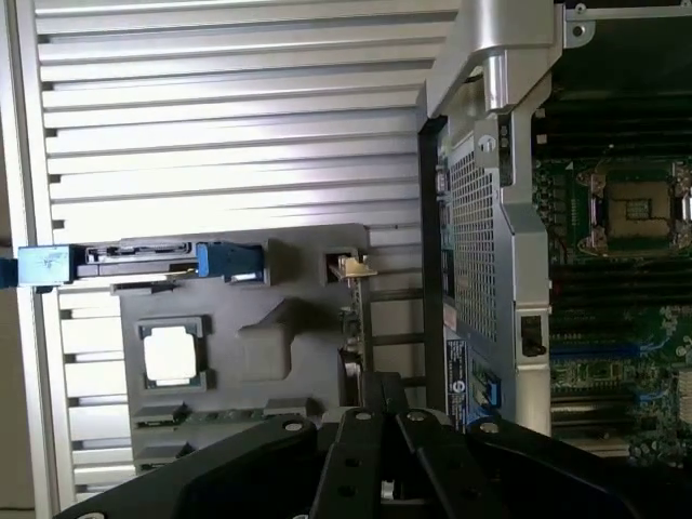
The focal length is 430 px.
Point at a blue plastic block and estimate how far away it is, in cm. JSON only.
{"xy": [44, 265], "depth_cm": 20.8}
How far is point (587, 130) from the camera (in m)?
0.350
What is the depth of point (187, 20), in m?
0.359
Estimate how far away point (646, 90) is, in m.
0.341
